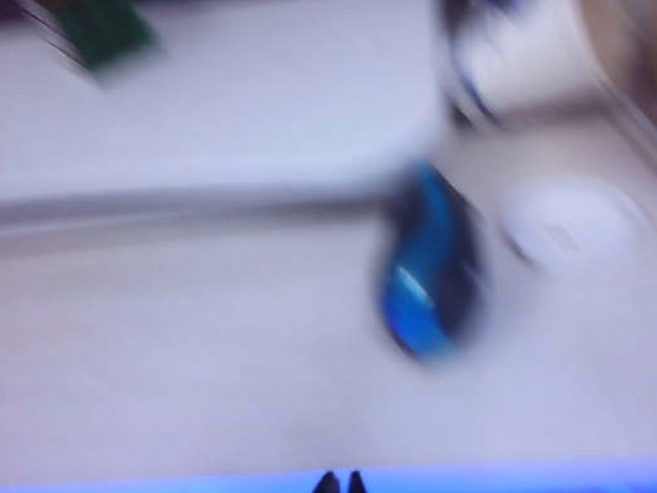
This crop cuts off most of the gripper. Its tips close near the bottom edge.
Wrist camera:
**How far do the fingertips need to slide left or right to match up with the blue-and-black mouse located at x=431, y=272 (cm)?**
1.9cm right.

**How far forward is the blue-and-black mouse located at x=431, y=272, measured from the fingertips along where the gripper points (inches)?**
5.5in.

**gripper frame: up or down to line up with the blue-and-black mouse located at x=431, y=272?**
Down.

